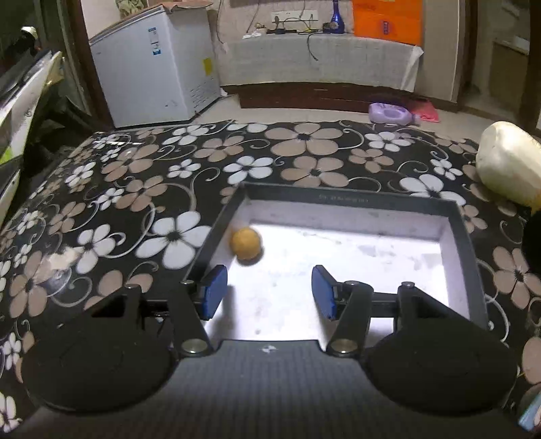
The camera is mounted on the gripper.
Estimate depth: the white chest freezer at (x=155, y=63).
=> around 133.0 centimetres
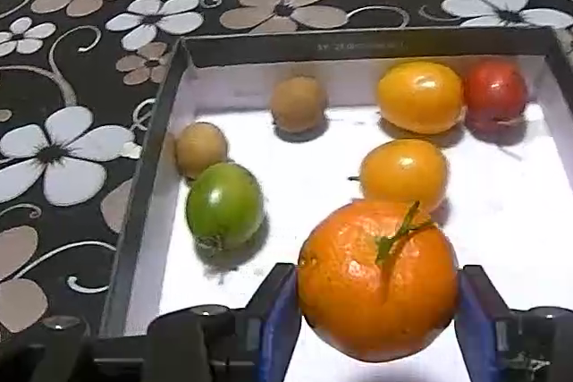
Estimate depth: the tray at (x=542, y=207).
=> around 27.4 centimetres
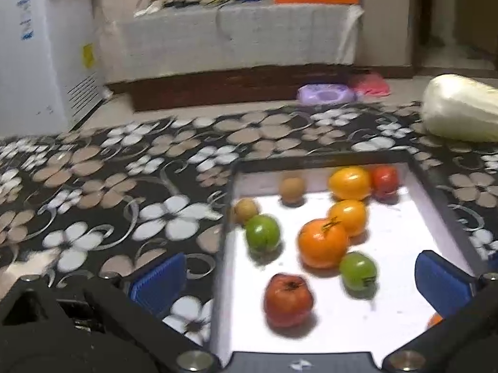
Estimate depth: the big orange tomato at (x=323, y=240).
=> around 25.6 centimetres
